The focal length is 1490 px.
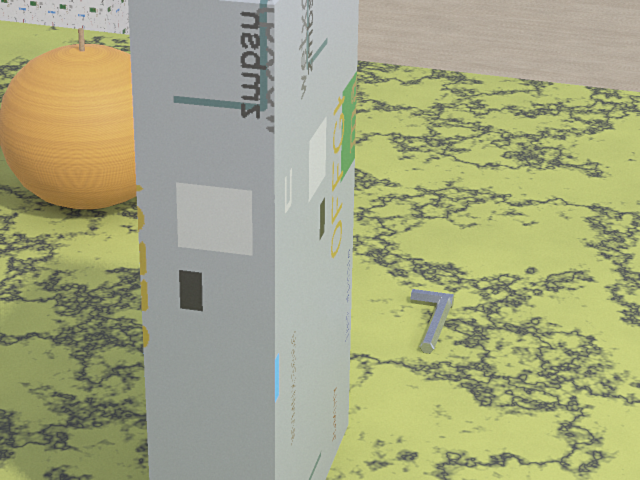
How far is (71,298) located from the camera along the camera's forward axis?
61.1 centimetres

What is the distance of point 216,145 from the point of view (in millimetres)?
381

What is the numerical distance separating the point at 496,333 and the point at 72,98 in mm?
210

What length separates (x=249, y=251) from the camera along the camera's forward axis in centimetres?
39.2

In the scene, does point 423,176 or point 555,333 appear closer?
point 555,333

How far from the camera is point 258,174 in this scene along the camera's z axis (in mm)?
382

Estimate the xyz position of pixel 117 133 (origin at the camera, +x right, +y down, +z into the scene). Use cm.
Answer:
(-8.8, -4.6, 65.0)

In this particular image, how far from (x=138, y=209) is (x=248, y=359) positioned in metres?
0.051

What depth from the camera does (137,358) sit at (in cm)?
56.8

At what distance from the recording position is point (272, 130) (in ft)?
1.232

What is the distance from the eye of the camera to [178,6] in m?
0.367

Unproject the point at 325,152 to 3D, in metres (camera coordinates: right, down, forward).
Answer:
(0.002, -0.026, 0.438)

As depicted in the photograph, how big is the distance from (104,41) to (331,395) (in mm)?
474

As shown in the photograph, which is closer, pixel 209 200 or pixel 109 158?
pixel 209 200

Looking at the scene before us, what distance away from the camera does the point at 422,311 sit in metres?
0.604

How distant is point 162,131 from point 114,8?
246.6 cm
